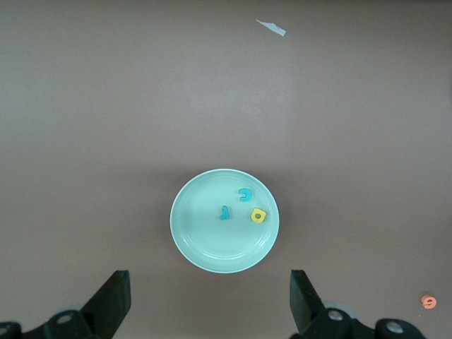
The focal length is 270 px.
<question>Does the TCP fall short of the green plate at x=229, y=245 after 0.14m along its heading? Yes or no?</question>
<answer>yes</answer>
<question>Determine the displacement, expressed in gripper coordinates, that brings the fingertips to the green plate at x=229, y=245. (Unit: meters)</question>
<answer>0.013m to the right, 0.107m down, 0.348m forward</answer>
